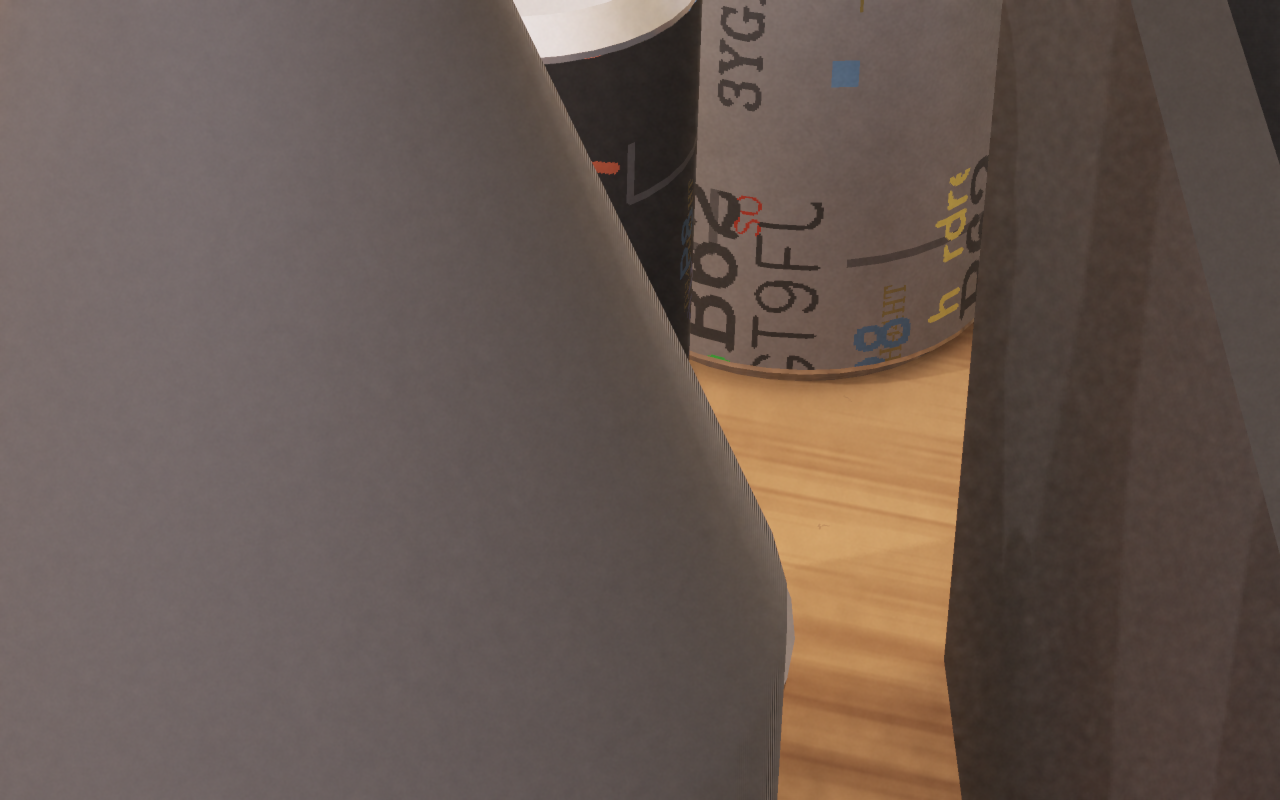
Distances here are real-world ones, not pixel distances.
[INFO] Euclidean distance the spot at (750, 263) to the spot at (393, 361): 0.388 metres
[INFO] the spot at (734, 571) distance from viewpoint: 0.250 metres
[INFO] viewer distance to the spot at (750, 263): 0.610 metres
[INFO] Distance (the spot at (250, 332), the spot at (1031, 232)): 0.250 metres
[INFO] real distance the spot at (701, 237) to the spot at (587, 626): 0.379 metres
